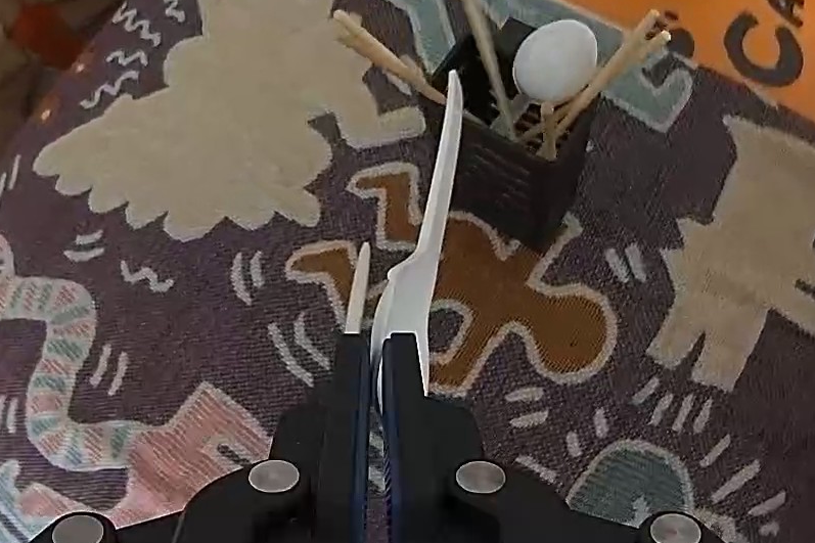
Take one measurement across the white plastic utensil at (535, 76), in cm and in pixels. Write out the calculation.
Physical span ≈ 3.1 cm
Edge pixels: (512, 65), (574, 95)
Apparent span = sqrt((574 - 512)^2 + (95 - 65)^2) = 69 px
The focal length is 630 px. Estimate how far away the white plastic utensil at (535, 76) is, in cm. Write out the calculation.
Distance = focal length * physical span / apparent span = 630 * 3.1 / 69 = 28.3 cm
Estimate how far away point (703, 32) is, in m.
0.414
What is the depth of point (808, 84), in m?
0.381
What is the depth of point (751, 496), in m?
0.289
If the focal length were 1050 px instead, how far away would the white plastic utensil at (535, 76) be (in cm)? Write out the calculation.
Distance = focal length * physical span / apparent span = 1050 * 3.1 / 69 = 47.2 cm
